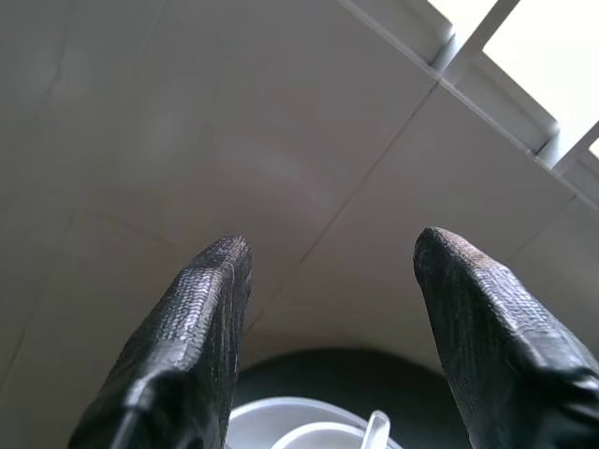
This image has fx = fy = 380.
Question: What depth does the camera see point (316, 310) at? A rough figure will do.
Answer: ~0.43 meters

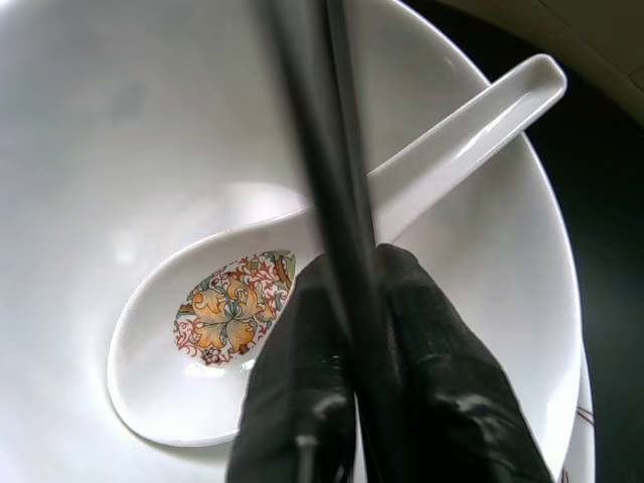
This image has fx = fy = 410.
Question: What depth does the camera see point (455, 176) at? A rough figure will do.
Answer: ~0.11 meters

